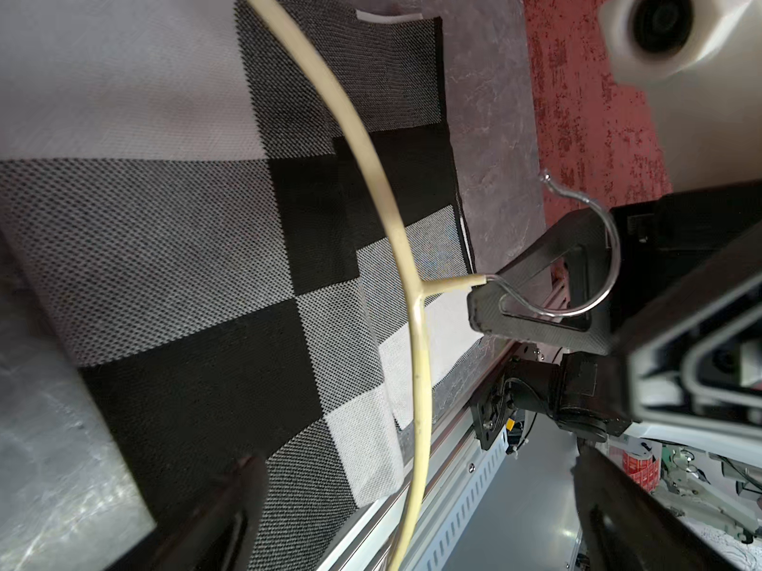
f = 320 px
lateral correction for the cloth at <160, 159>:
left
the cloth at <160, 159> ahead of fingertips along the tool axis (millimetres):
98
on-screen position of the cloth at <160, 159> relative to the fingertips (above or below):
above
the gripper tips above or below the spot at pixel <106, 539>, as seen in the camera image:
above
